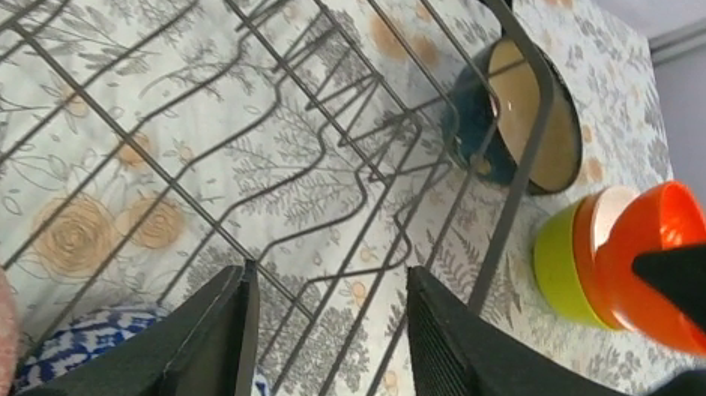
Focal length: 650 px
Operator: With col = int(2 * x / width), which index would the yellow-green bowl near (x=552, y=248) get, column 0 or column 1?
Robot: column 1
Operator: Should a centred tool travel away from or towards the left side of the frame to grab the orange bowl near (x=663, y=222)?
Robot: away from
